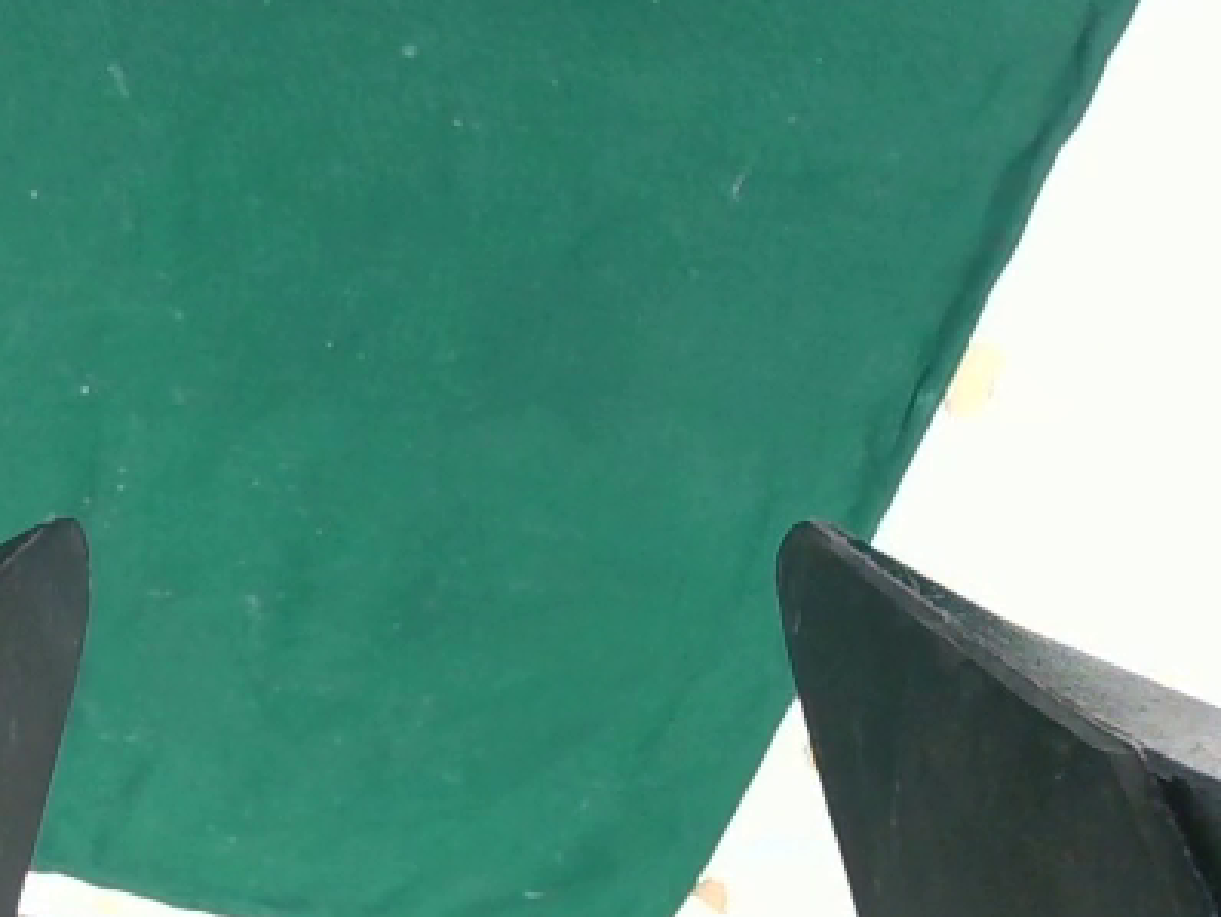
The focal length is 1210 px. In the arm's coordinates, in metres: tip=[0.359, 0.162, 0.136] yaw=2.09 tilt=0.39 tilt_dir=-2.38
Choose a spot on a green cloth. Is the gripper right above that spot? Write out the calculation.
Green cloth: pixel (412, 130)
Spot straight below the gripper: (490, 208)
Offset right in the image: about -0.016 m
Offset up in the image: about 0.017 m
Image right, in the arm's axes = (cos(yaw), sin(yaw)) = (cos(2.09), sin(2.09)) = (-0.496, 0.868)
Image up, in the arm's axes = (-sin(yaw), cos(yaw)) = (-0.868, -0.496)
Move = offset right * image right + offset up * image up = -0.016 * (-0.496, 0.868) + 0.017 * (-0.868, -0.496) = (-0.007, -0.022) m
Target = tip + move = (0.359, 0.162) + (-0.007, -0.022) = (0.352, 0.140) m
Length of the move = sqrt((-0.007)^2 + (-0.022)^2) = 0.023 m
Lined up (within 0.02 m)? 0.023 >= 0.02, so no
